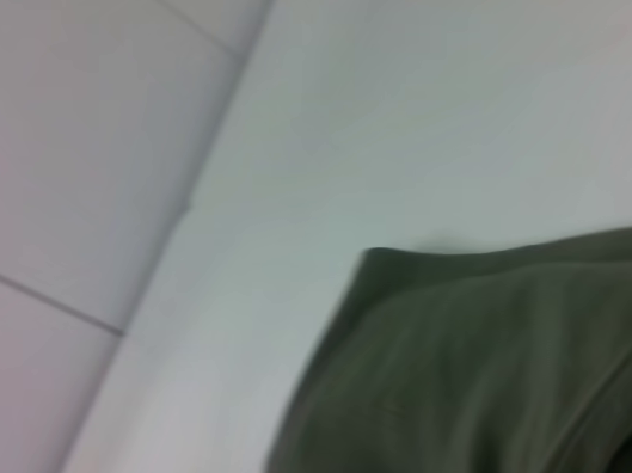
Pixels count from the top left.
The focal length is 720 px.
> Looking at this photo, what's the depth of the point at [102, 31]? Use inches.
33.3 in
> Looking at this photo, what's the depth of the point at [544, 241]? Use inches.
13.7 in
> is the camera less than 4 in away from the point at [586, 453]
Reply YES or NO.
NO
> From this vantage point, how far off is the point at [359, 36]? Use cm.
67.5 cm
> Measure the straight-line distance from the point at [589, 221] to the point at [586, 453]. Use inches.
5.9 in
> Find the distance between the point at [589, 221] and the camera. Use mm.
332 mm
